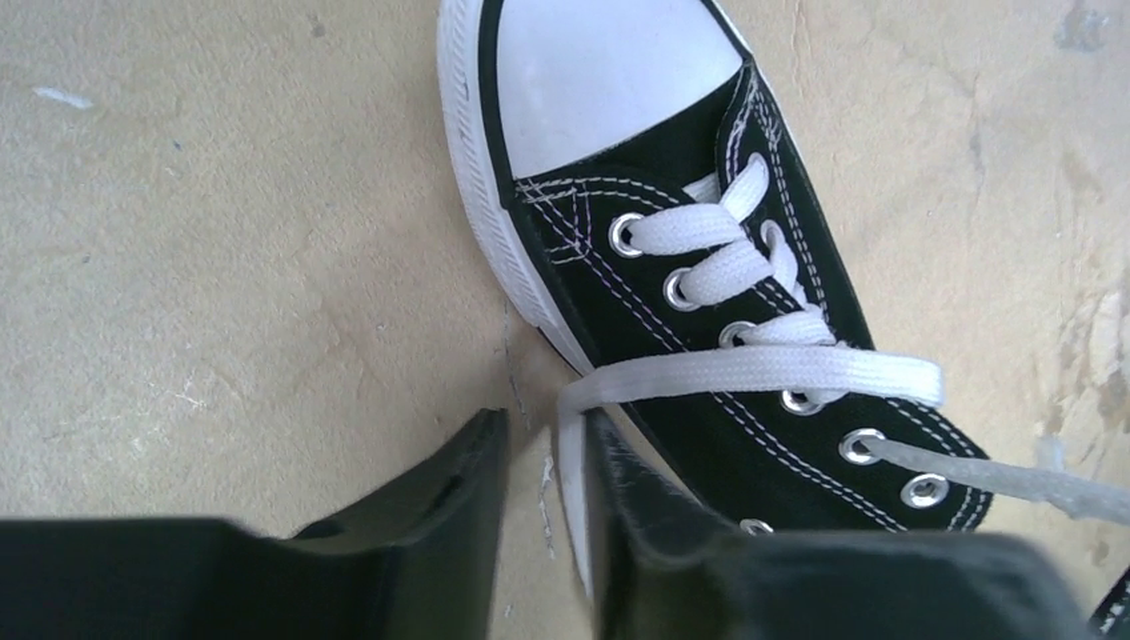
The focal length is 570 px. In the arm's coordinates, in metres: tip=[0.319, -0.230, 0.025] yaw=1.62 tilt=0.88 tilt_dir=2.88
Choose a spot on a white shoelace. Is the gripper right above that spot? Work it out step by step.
White shoelace: pixel (782, 356)
Spot straight below the gripper: (529, 414)
Gap right in the picture ≈ 0.036 m
Gap up in the picture ≈ 0.019 m
Picture right, in the arm's axes = (cos(yaw), sin(yaw)) = (cos(1.62), sin(1.62)) = (-0.049, 0.999)
Picture up, in the arm's axes = (-sin(yaw), cos(yaw)) = (-0.999, -0.049)
Move = gap right × picture right + gap up × picture up = 0.036 × (-0.049, 0.999) + 0.019 × (-0.999, -0.049) = (-0.021, 0.035) m
Target = tip + move = (0.319, -0.230) + (-0.021, 0.035) = (0.298, -0.195) m
Length of the move = √((-0.021)² + 0.035²) = 0.041 m
Lined up (within 0.02 m)? 0.041 ≥ 0.02, so no
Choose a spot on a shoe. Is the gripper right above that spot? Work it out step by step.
Shoe: pixel (645, 214)
Spot straight below the gripper: (529, 414)
Gap right in the picture ≈ 0.012 m
Gap up in the picture ≈ 0.049 m
Picture right, in the arm's axes = (cos(yaw), sin(yaw)) = (cos(1.62), sin(1.62)) = (-0.049, 0.999)
Picture up, in the arm's axes = (-sin(yaw), cos(yaw)) = (-0.999, -0.049)
Move = gap right × picture right + gap up × picture up = 0.012 × (-0.049, 0.999) + 0.049 × (-0.999, -0.049) = (-0.050, 0.010) m
Target = tip + move = (0.319, -0.230) + (-0.050, 0.010) = (0.269, -0.220) m
Length of the move = √((-0.050)² + 0.010²) = 0.051 m
Lined up (within 0.02 m)? 0.051 ≥ 0.02, so no
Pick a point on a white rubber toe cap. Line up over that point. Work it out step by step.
White rubber toe cap: pixel (609, 63)
Spot straight below the gripper: (529, 414)
Gap right in the picture ≈ 0.006 m
Gap up in the picture ≈ 0.083 m
Picture right, in the arm's axes = (cos(yaw), sin(yaw)) = (cos(1.62), sin(1.62)) = (-0.049, 0.999)
Picture up, in the arm's axes = (-sin(yaw), cos(yaw)) = (-0.999, -0.049)
Move = gap right × picture right + gap up × picture up = 0.006 × (-0.049, 0.999) + 0.083 × (-0.999, -0.049) = (-0.083, 0.002) m
Target = tip + move = (0.319, -0.230) + (-0.083, 0.002) = (0.236, -0.228) m
Length of the move = √((-0.083)² + 0.002²) = 0.083 m
Lined up before the move (within 0.02 m)? 0.083 ≥ 0.02, so no
